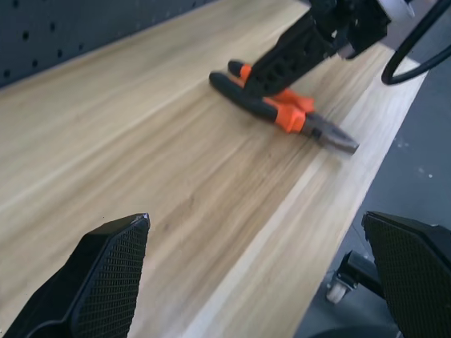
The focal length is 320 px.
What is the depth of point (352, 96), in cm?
35.6
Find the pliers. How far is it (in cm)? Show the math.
Position in the image: (290, 110)
Endpoints: (218, 72), (357, 146)
Span in the image = √((357 − 218)² + (146 − 72)²) = 157 px
Real span ≈ 15.0 cm
Distance = focal length × real span / span in the image = 320 × 15.0 / 157 = 30.6 cm
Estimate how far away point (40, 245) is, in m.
0.189
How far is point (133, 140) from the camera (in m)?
0.251
